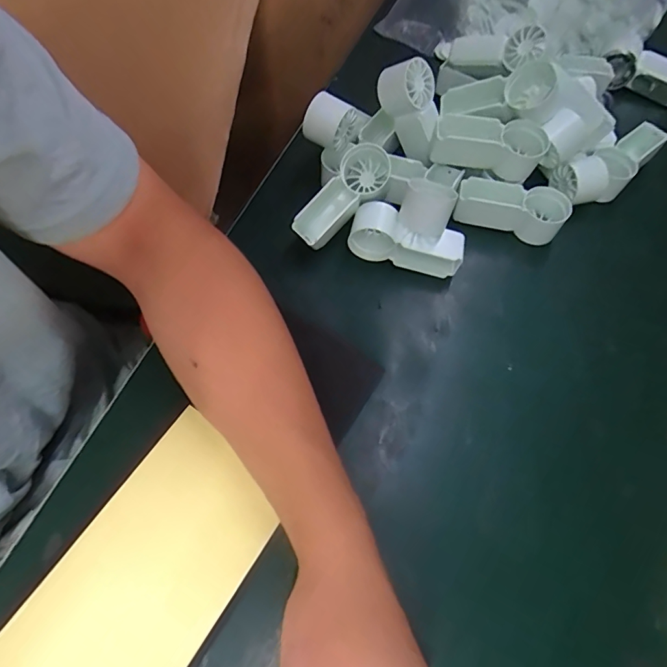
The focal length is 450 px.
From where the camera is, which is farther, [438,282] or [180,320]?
[438,282]

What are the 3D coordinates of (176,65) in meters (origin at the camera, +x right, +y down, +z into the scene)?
(-0.120, -0.205, 0.348)

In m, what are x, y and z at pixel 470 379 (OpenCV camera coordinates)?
(0.104, 0.035, 0.345)

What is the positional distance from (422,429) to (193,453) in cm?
16.5

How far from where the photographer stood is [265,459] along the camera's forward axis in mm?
268

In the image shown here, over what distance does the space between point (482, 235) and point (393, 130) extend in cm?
12.6

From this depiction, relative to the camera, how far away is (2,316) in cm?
26.9

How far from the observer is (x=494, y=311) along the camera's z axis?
14.61 inches

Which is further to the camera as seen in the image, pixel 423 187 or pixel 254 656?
pixel 423 187

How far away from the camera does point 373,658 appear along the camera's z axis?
0.204 m

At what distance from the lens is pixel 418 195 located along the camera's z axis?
14.55 inches

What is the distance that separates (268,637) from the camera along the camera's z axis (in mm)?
270

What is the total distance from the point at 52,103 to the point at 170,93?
0.154m

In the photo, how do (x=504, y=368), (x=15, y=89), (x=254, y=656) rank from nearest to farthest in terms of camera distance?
1. (x=15, y=89)
2. (x=254, y=656)
3. (x=504, y=368)

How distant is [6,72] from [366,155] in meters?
0.253

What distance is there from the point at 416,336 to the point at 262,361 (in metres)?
0.136

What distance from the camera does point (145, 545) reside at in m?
0.308

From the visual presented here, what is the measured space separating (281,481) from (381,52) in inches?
18.71

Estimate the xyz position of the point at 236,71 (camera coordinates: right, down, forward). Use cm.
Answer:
(-7.2, -19.4, 33.7)

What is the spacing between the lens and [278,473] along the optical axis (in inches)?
10.33

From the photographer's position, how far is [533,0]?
494mm

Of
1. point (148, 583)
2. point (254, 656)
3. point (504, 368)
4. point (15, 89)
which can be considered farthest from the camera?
point (504, 368)
